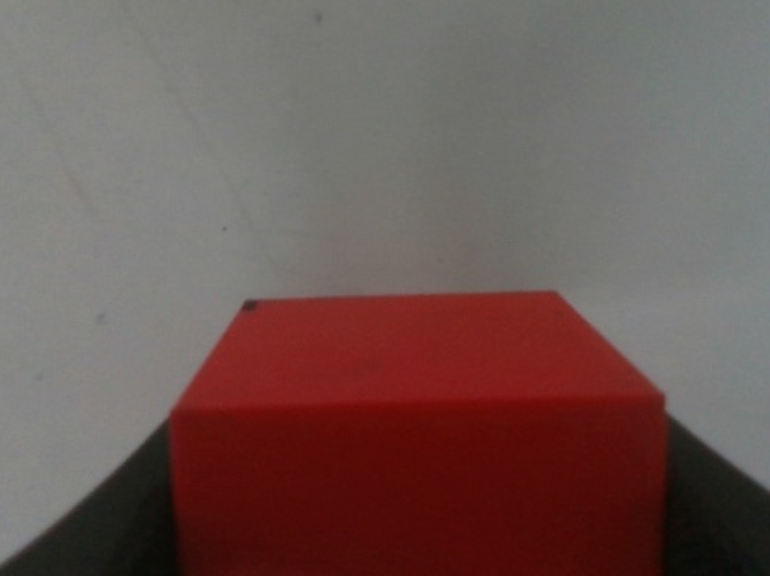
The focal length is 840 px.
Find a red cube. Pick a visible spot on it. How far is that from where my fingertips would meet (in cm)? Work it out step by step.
Where the fingertips would meet: pixel (412, 461), depth ≈ 11.9 cm
Red cube: pixel (419, 428), depth ≈ 9.7 cm
Ahead = object depth - fingertip depth = 9.7 - 11.9 = -2.2 cm
Right of the fingertips ≈ 0.0 cm
Down from the fingertips ≈ -1.0 cm
Total distance = √(ahead² + right² + down²) = √((-2.2)² + 0.0² + (-1.0)²) = 2.4 cm
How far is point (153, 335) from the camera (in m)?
0.176
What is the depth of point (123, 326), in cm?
17.5
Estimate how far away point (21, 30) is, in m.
0.167
